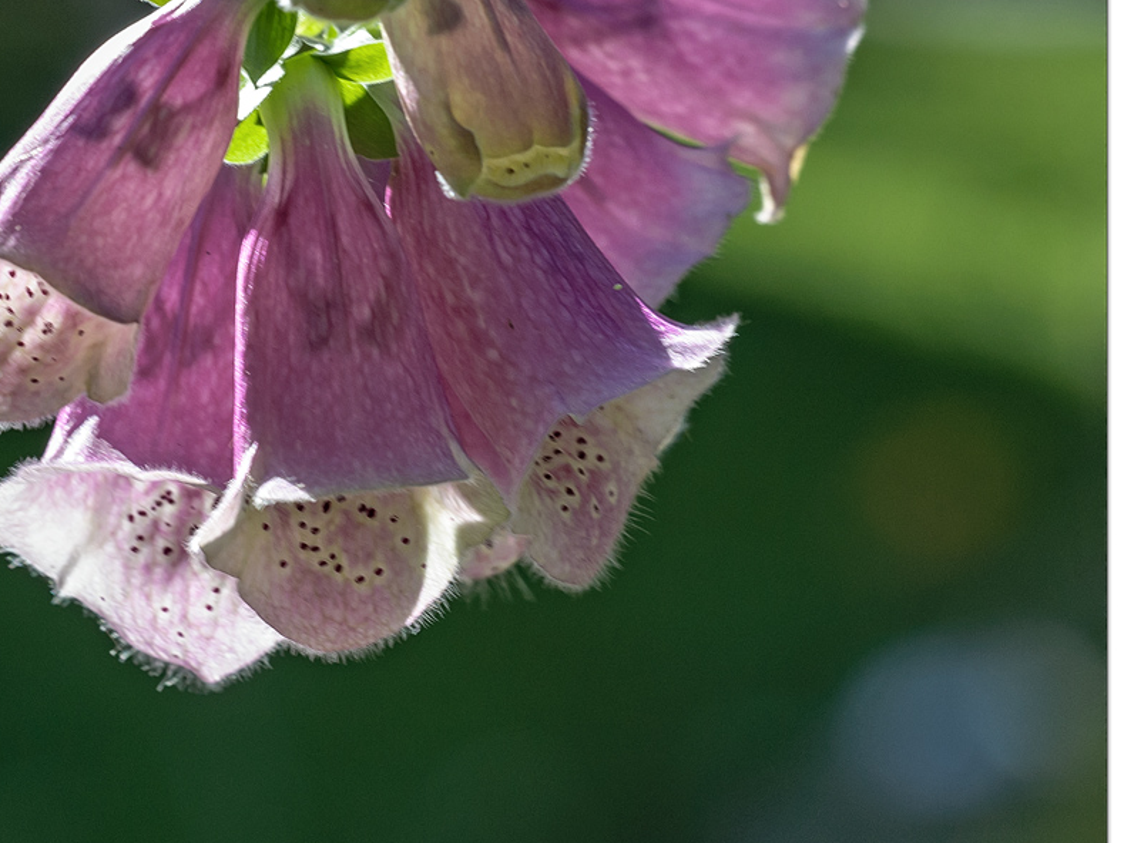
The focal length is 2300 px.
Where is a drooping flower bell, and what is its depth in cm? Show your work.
Pixel: (151, 469)
Endpoints: (121, 640), (224, 165)
Span in the image = √((224 − 121)² + (640 − 165)²) = 486 px
Actual span ≈ 4.1 cm
Distance = focal length × actual span / span in the image = 2300 × 4.1 / 486 = 19.4 cm
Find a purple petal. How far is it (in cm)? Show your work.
Pixel: (332, 318)
Endpoints: (289, 66), (362, 489)
Span in the image = √((362 − 289)² + (489 − 66)²) = 429 px
Actual span ≈ 3.4 cm
Distance = focal length × actual span / span in the image = 2300 × 3.4 / 429 = 18.2 cm
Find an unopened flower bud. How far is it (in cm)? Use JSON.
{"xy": [480, 67], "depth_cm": 16.7}
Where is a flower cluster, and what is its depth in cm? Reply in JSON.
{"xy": [369, 232], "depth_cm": 18.5}
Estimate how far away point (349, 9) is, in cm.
16.1
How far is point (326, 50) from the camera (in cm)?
18.7
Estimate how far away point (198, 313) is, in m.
0.188
